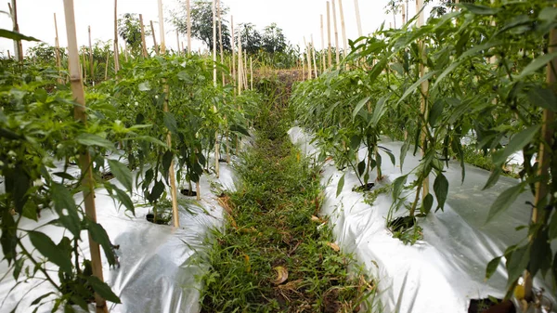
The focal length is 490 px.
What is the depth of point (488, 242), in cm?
185.4
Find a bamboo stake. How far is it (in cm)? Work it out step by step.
Location: (233, 50)
Opposite edges: (232, 16), (235, 89)
Span in the image = √((235 - 232)² + (89 - 16)²) = 73 px
Actual span ≈ 75.0 cm
Depth = focal length · actual span / span in the image = 490 · 75.0 / 73 = 503.4 cm
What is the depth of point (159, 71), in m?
2.075
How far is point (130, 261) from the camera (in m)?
2.004
